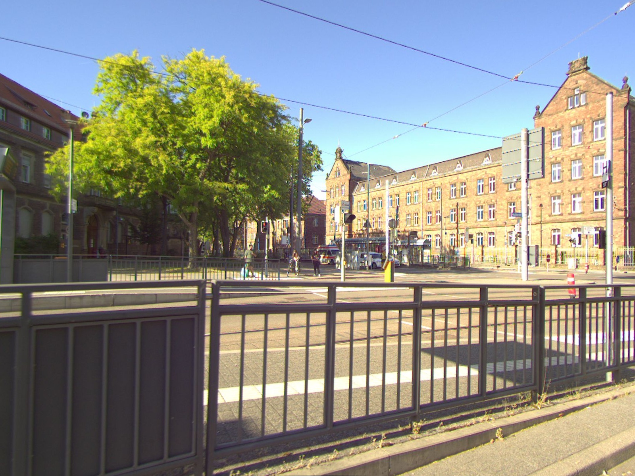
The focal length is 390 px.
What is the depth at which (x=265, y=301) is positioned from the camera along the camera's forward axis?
10.7 metres

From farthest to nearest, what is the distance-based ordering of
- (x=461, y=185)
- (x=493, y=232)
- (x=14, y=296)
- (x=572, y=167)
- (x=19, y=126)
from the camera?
(x=461, y=185) → (x=493, y=232) → (x=572, y=167) → (x=19, y=126) → (x=14, y=296)

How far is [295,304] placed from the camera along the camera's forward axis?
10090mm

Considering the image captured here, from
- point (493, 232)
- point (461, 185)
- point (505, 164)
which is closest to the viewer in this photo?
point (505, 164)

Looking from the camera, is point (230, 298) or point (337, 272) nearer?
point (230, 298)

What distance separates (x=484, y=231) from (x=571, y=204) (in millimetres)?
12411

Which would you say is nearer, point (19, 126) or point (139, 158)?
point (139, 158)

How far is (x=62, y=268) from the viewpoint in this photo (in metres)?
11.4

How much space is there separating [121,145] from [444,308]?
60.0 feet

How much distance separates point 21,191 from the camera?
35622 mm

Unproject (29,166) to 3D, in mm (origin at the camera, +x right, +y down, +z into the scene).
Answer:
(-26575, -6401, 36739)

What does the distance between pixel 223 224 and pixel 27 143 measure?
19824mm

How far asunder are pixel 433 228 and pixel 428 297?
5554cm

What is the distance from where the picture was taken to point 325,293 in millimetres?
12404

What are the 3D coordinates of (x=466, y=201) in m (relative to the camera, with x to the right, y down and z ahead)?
(22.75, -5.38, 59.08)

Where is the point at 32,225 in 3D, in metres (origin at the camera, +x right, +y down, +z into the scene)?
(-26.58, -1.11, 37.04)

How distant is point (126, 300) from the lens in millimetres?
10092

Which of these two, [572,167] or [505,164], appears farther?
[572,167]

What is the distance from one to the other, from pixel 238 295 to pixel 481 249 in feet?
159

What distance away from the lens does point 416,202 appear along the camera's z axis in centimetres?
6846

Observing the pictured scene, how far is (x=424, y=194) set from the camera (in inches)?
2625

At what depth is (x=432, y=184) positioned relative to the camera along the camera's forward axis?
214 feet

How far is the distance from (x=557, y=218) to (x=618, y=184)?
23.0 feet
